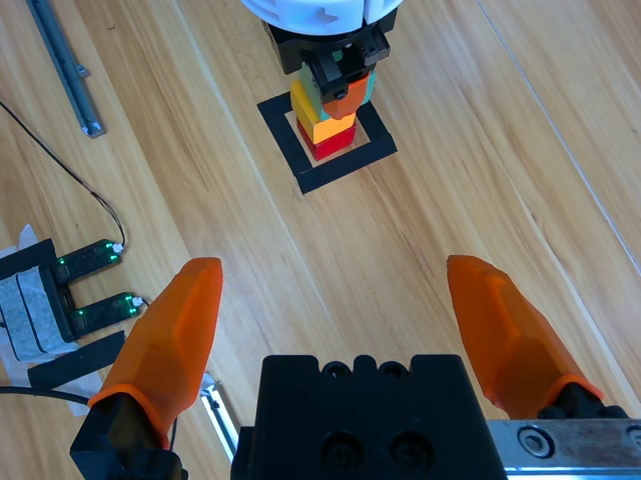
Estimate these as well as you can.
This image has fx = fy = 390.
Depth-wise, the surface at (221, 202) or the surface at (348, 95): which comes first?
the surface at (348, 95)
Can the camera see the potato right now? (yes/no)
no
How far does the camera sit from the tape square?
14.8 in
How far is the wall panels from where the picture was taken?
not in this picture
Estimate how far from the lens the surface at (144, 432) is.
3.3 in
